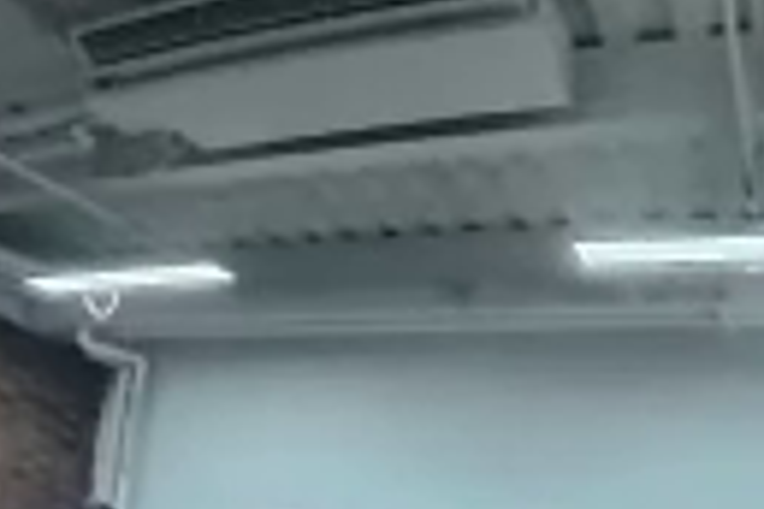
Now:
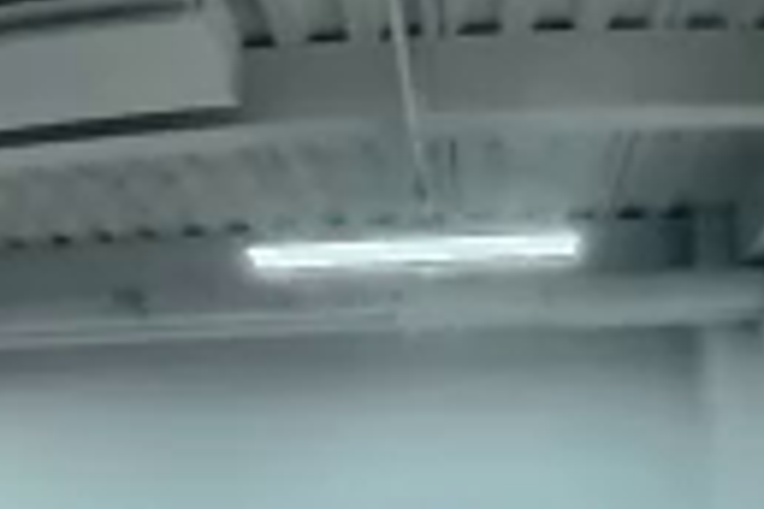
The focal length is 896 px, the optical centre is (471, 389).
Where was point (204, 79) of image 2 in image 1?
[538, 80]
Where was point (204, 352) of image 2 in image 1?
[528, 343]
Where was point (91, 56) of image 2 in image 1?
[431, 60]
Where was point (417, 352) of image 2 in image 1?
[736, 349]
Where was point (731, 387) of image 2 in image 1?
out of view
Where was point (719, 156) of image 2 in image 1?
out of view
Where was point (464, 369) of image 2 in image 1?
out of view
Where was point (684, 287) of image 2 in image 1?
out of view
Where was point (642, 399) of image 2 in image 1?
out of view
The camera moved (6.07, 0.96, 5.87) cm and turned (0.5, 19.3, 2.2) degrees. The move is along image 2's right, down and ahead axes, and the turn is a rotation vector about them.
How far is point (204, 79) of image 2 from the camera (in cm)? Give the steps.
In image 1: (538, 80)
Lens distortion: too large to triangulate
Depth by eye: about 241.0 cm
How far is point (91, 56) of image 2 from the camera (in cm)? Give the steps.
In image 1: (431, 60)
Lens distortion: too large to triangulate
Depth by eye: about 222.7 cm
